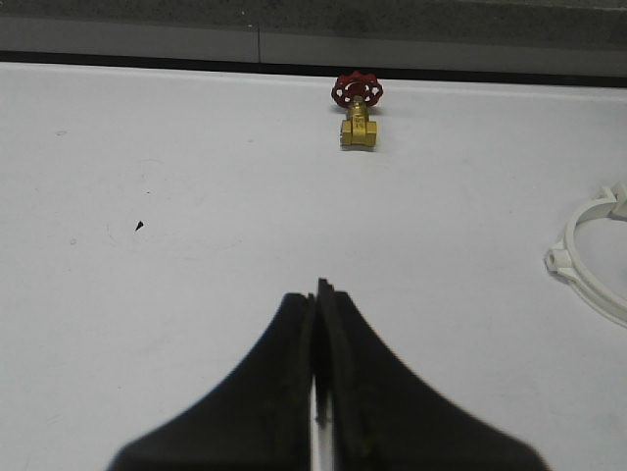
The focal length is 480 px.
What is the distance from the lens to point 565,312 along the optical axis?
360 mm

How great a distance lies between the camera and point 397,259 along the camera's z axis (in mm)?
385

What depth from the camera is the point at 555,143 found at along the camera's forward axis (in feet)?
1.588

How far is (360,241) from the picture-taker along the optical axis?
1.299ft

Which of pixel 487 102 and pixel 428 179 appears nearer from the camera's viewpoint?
pixel 428 179

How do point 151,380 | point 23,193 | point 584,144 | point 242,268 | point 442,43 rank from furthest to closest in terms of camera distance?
point 442,43, point 584,144, point 23,193, point 242,268, point 151,380

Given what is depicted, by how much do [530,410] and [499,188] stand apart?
20.0 centimetres

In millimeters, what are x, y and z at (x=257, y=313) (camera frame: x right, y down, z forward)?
(-42, 73, 350)

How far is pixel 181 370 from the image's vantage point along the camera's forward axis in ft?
1.052

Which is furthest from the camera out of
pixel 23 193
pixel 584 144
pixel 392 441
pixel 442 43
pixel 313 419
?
pixel 442 43

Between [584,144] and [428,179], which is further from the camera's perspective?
[584,144]

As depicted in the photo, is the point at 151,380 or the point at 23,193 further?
the point at 23,193

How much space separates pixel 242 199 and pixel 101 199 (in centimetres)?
11.9

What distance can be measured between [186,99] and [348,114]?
0.173 m

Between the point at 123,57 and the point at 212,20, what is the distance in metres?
0.118

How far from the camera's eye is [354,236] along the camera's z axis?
399 millimetres

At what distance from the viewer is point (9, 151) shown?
0.446 m

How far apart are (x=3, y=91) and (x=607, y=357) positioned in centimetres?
59.7

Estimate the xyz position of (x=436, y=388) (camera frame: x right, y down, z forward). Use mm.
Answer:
(81, 115, 320)

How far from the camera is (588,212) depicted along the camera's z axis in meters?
0.412

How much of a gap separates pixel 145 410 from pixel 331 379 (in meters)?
0.261

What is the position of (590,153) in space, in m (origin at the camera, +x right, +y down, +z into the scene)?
(0.271, -0.059, 0.476)

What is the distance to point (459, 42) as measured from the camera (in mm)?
515
